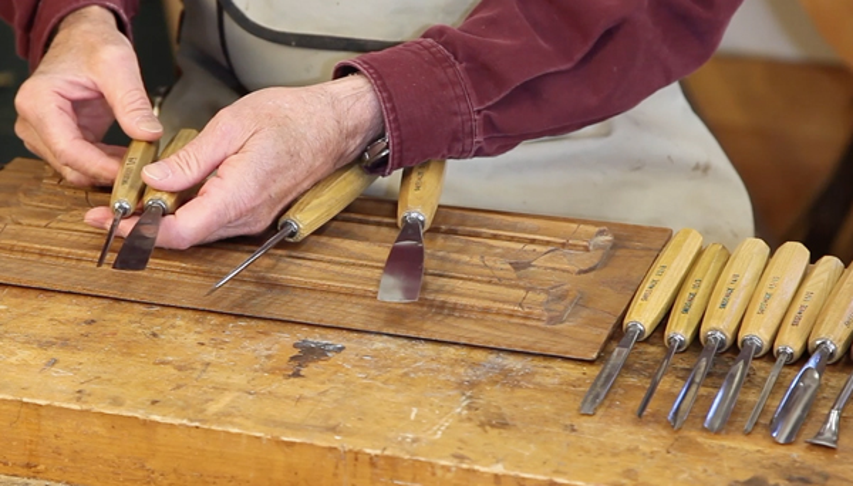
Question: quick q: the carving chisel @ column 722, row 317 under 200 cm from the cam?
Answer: yep

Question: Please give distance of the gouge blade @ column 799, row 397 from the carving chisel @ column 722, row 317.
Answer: about 13 cm

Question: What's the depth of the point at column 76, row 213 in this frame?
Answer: about 182 cm

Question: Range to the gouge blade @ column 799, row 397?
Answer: about 147 cm

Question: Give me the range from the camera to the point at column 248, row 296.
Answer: about 165 cm

